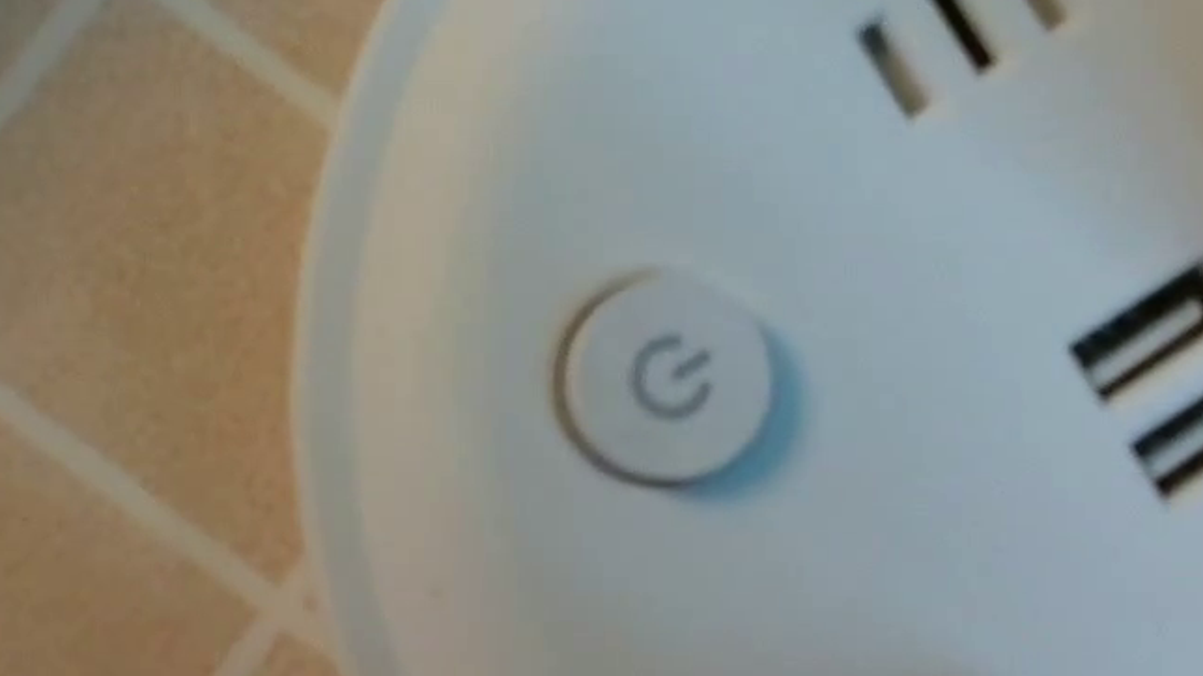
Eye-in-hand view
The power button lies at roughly 5 inches from the camera.
